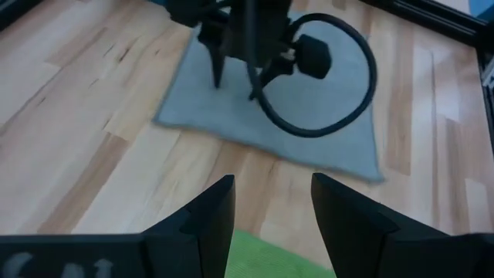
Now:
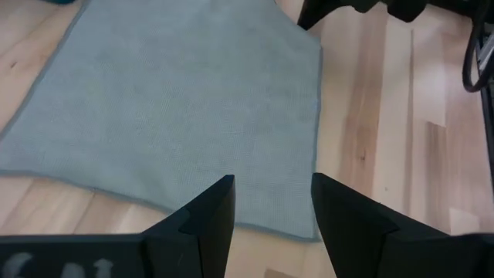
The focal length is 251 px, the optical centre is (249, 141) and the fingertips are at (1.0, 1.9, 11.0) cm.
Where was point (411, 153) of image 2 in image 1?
[436, 141]
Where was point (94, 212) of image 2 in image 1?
[224, 157]
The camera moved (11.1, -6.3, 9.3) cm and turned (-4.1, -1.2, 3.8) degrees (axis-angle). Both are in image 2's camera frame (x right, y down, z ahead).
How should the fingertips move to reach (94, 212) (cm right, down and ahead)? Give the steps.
In image 1: (224, 157)
Lens distortion: small
Corrected for the turn = (224, 157) rotated by (4.1, 1.2, -3.8) degrees = (230, 140)
Parallax in x = 230 − 94 = 136 px
Pixels from centre = 230 − 249 = -19 px
Depth = (focal length × move right − pixels from centre × move ahead) / parallax = (251 × 11.1 − (-19) × 9.3) / 136 = (2786.1 − (-176.7)) / 136 = 2962.8 / 136 = 21.8 cm
Right of the camera = (x − centre x) × depth / focal length = (94 − 249) × 21.8 / 251 = -13.5 cm
Down from the camera = (y − centre y) × depth / focal length = (212 − 141) × 21.8 / 251 = 6.2 cm
Offset = (right, down, depth) − fingertips = (-13.5, 6.2, 21.8) − (1.0, 1.9, 11.0) = (-14.5, 4.3, 10.8) cm
Between the fingers? no
